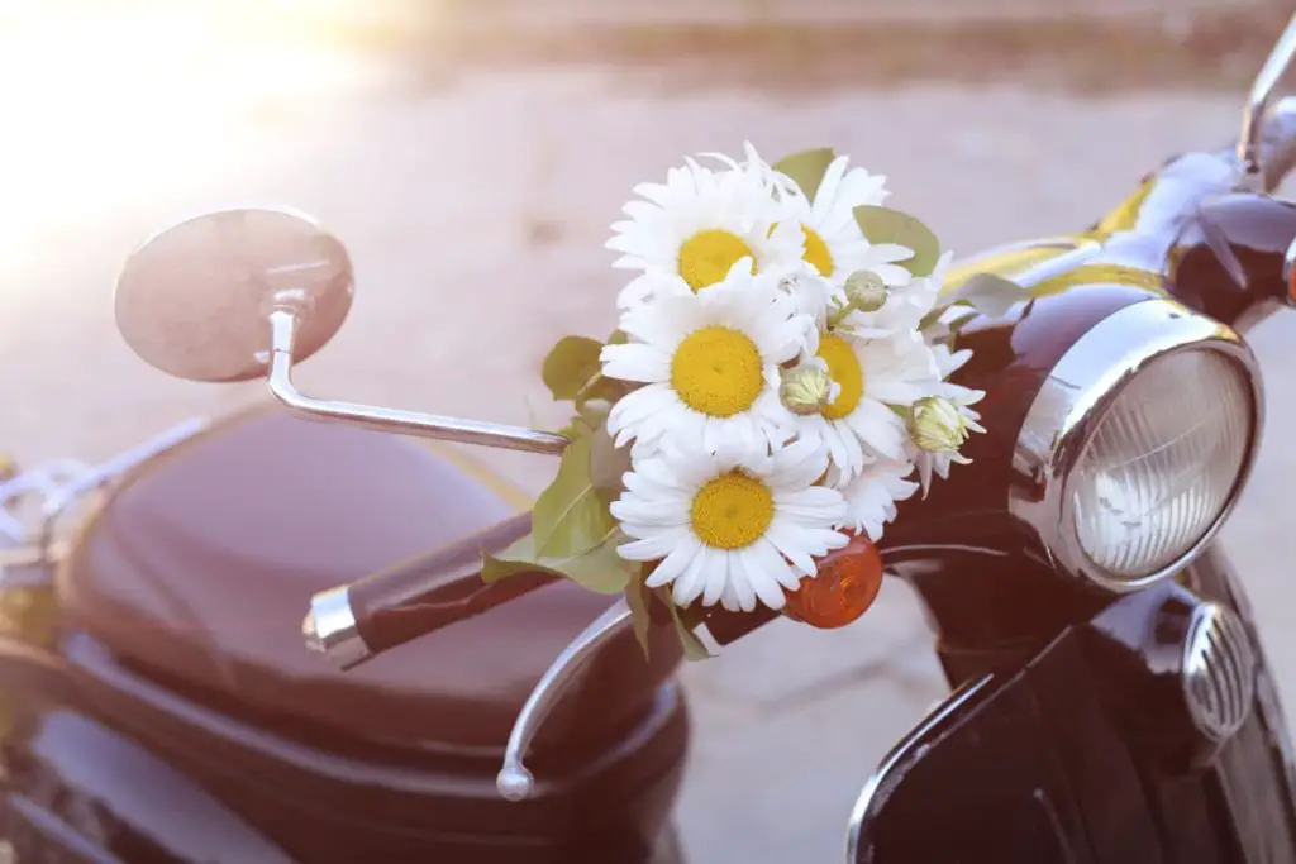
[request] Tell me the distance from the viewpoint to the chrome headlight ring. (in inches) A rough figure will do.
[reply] About 39in from the camera.
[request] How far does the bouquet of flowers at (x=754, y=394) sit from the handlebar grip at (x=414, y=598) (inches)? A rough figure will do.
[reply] That's roughly 9in.
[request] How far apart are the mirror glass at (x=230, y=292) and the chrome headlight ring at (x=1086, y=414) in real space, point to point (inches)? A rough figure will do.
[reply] approx 17in
